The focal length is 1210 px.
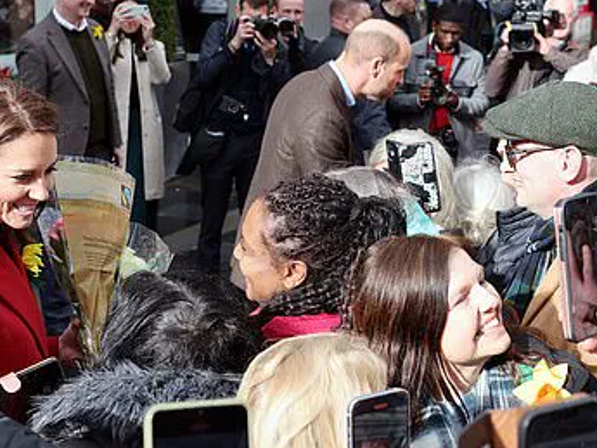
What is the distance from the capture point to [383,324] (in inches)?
103

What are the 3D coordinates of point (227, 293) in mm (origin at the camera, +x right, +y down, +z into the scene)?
(-171, 168, 2946)

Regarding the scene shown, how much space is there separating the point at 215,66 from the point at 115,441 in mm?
5331

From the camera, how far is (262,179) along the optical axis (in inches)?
210

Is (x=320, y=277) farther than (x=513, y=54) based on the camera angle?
No

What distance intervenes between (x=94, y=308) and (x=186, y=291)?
1.65ft

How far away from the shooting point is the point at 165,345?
2.69m

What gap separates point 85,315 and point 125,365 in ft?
2.50

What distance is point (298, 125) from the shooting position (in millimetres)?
5246

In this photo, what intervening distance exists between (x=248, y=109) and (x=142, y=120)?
677mm

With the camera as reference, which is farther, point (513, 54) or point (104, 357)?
point (513, 54)

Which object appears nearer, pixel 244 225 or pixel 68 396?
pixel 68 396

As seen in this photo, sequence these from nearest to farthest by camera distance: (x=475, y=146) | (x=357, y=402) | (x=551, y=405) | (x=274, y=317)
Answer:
(x=551, y=405) < (x=357, y=402) < (x=274, y=317) < (x=475, y=146)

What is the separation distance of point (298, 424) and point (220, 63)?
5413mm

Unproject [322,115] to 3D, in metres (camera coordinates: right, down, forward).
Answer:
(0.10, -0.47, 5.21)

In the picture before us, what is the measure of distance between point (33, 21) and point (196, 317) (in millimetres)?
8541

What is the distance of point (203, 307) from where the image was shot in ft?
9.22

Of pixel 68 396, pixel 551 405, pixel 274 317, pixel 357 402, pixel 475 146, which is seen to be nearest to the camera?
pixel 551 405

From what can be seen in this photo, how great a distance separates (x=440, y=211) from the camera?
14.1 ft

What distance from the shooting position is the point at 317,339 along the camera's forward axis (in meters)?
2.33

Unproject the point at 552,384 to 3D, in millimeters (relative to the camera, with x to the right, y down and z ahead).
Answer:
(553, 350, 2594)

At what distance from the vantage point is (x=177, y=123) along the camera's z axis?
7400 millimetres

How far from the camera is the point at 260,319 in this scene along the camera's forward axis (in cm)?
312
